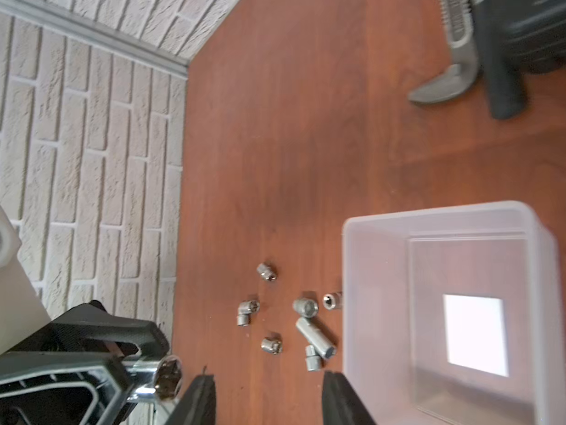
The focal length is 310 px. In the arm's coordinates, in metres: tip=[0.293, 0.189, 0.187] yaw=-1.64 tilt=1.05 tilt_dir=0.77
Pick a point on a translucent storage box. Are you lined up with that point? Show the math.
Translucent storage box: pixel (455, 326)
Where the gripper would land if lowered straight down: (489, 330)
Error right in the picture: about -0.021 m
Error up in the picture: about 0.000 m
Picture right, in the arm's axes = (cos(yaw), sin(yaw)) = (cos(-1.64), sin(-1.64)) = (-0.069, -0.998)
Picture up, in the arm's axes = (-sin(yaw), cos(yaw)) = (0.998, -0.069)
Move = error right * picture right + error up * picture up = -0.021 * (-0.069, -0.998) + 0.000 * (0.998, -0.069) = (0.001, 0.021) m
New position = tip + move = (0.293, 0.189) + (0.001, 0.021) = (0.294, 0.210) m
Length of the move = sqrt(0.001^2 + 0.021^2) = 0.021 m
Lined up (within 0.02 m)? 0.021 >= 0.02, so no
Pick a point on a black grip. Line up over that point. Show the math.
Black grip: pixel (507, 97)
Where the gripper would land if lowered straight down: (489, 330)
Error right in the picture: about 0.025 m
Error up in the picture: about 0.140 m
Picture right, in the arm's axes = (cos(yaw), sin(yaw)) = (cos(-1.64), sin(-1.64)) = (-0.069, -0.998)
Picture up, in the arm's axes = (-sin(yaw), cos(yaw)) = (0.998, -0.069)
Move = error right * picture right + error up * picture up = 0.025 * (-0.069, -0.998) + 0.140 * (0.998, -0.069) = (0.138, -0.035) m
New position = tip + move = (0.293, 0.189) + (0.138, -0.035) = (0.431, 0.154) m
Length of the move = sqrt(0.138^2 + (-0.035)^2) = 0.142 m
Lined up already (within 0.02 m)? 0.142 >= 0.02, so no
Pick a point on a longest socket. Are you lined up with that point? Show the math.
Longest socket: pixel (311, 332)
Where the gripper would land if lowered straight down: (489, 330)
Error right in the picture: about -0.163 m
Error up in the picture: about -0.024 m
Picture right, in the arm's axes = (cos(yaw), sin(yaw)) = (cos(-1.64), sin(-1.64)) = (-0.069, -0.998)
Picture up, in the arm's axes = (-sin(yaw), cos(yaw)) = (0.998, -0.069)
Move = error right * picture right + error up * picture up = -0.163 * (-0.069, -0.998) + (-0.024) * (0.998, -0.069) = (-0.013, 0.164) m
New position = tip + move = (0.293, 0.189) + (-0.013, 0.164) = (0.280, 0.353) m
Length of the move = sqrt((-0.013)^2 + 0.164^2) = 0.165 m
Lined up (within 0.02 m)? 0.165 >= 0.02, so no
